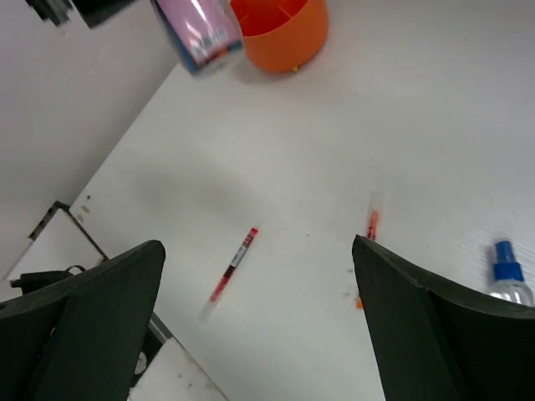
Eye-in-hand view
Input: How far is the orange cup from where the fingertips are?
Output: 40.3 centimetres
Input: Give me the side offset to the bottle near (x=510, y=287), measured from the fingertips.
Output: Right by 22.3 centimetres
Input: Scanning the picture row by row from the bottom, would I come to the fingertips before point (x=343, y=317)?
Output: No
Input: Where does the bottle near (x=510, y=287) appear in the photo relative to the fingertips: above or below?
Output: Below
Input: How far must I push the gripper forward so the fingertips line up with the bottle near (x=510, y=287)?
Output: 4.8 centimetres
